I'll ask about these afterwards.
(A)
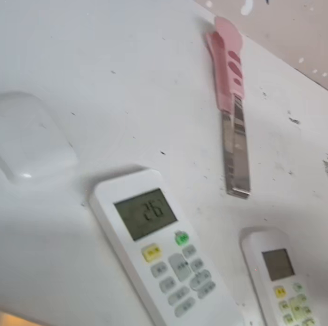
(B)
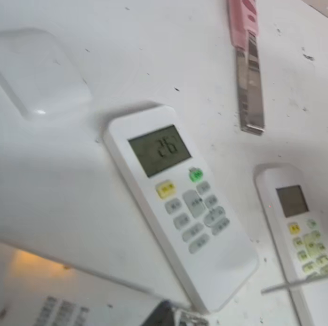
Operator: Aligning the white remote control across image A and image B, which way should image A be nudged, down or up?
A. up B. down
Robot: A
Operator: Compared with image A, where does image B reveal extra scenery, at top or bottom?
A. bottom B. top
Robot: A
